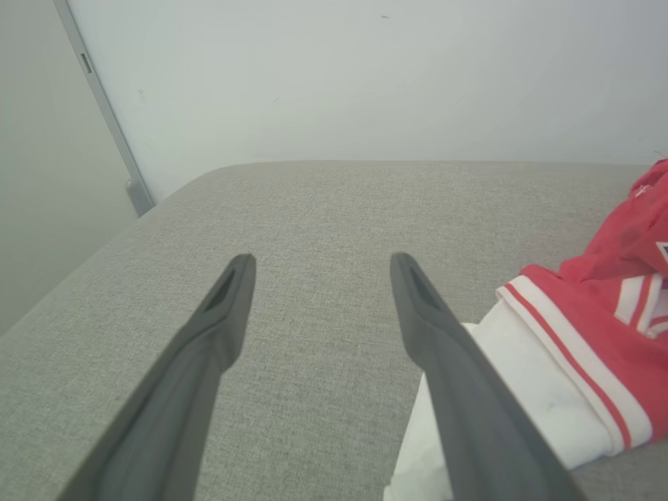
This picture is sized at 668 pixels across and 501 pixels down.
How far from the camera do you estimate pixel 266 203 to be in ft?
1.282

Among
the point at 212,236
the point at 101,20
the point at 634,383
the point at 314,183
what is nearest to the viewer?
the point at 634,383

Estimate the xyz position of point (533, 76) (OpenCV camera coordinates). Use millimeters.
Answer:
(315, -276, 518)

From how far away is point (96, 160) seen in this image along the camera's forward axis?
29.44 inches

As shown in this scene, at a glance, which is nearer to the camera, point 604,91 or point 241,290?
point 241,290

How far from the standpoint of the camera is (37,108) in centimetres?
61.2

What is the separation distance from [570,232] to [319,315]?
0.219m

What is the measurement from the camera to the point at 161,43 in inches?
25.30

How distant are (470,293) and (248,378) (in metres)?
0.160

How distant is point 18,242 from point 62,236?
0.088m

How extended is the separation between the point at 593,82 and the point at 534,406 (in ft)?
1.866

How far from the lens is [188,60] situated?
0.652 metres

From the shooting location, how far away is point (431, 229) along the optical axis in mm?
305

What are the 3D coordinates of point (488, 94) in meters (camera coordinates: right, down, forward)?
(0.257, -0.260, 0.551)

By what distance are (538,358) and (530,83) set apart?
52.6 centimetres

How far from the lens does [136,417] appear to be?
0.193ft

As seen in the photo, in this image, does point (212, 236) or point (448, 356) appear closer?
point (448, 356)

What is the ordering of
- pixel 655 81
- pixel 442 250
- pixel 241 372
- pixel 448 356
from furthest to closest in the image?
pixel 655 81 → pixel 442 250 → pixel 241 372 → pixel 448 356

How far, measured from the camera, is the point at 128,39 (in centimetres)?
65.2

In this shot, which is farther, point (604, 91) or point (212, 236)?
point (604, 91)

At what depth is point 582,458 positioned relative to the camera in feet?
0.490

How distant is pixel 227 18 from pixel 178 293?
1.793 ft

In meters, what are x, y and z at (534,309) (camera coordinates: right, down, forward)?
(0.103, 0.031, 0.175)
